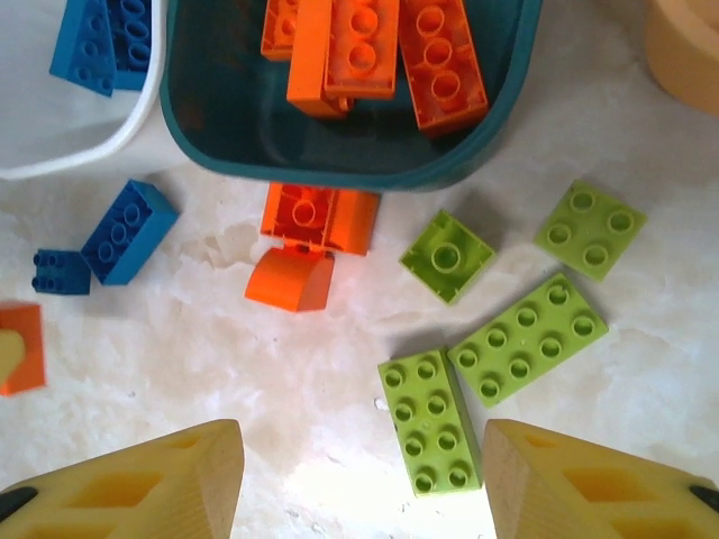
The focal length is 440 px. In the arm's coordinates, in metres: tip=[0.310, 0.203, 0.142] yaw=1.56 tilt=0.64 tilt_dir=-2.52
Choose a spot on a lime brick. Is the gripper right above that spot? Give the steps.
Lime brick: at (433, 423)
Spot straight below the gripper: (465, 364)
Gap right in the image ≈ -0.014 m
Gap up in the image ≈ -0.027 m
Image right, in the arm's axes = (cos(yaw), sin(yaw)) = (cos(1.56), sin(1.56)) = (0.011, 1.000)
Image up, in the arm's axes = (-sin(yaw), cos(yaw)) = (-1.000, 0.011)
Move = gap right × image right + gap up × image up = -0.014 × (0.011, 1.000) + (-0.027) × (-1.000, 0.011) = (0.027, -0.014) m
Goal = tip + move = (0.310, 0.203) + (0.027, -0.014) = (0.337, 0.189) m
Length of the move = √(0.027² + (-0.014)²) = 0.030 m
Lined up (within 0.02 m)? 0.030 ≥ 0.02, so no
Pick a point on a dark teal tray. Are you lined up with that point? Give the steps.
Dark teal tray: at (230, 118)
Spot straight below the gripper: (465, 364)
Gap right in the image ≈ -0.118 m
Gap up in the image ≈ 0.128 m
Image right, in the arm's axes = (cos(yaw), sin(yaw)) = (cos(1.56), sin(1.56)) = (0.011, 1.000)
Image up, in the arm's axes = (-sin(yaw), cos(yaw)) = (-1.000, 0.011)
Move = gap right × image right + gap up × image up = -0.118 × (0.011, 1.000) + 0.128 × (-1.000, 0.011) = (-0.129, -0.117) m
Goal = tip + move = (0.310, 0.203) + (-0.129, -0.117) = (0.181, 0.086) m
Length of the move = √((-0.129)² + (-0.117)²) = 0.174 m
Lined up (within 0.02 m)? 0.174 ≥ 0.02, so no
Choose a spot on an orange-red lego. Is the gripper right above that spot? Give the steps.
Orange-red lego: at (435, 36)
Spot straight below the gripper: (465, 364)
Gap right in the image ≈ -0.008 m
Gap up in the image ≈ 0.149 m
Image right, in the arm's axes = (cos(yaw), sin(yaw)) = (cos(1.56), sin(1.56)) = (0.011, 1.000)
Image up, in the arm's axes = (-sin(yaw), cos(yaw)) = (-1.000, 0.011)
Move = gap right × image right + gap up × image up = -0.008 × (0.011, 1.000) + 0.149 × (-1.000, 0.011) = (-0.149, -0.006) m
Goal = tip + move = (0.310, 0.203) + (-0.149, -0.006) = (0.161, 0.197) m
Length of the move = √((-0.149)² + (-0.006)²) = 0.149 m
Lined up (within 0.02 m)? 0.149 ≥ 0.02, so no
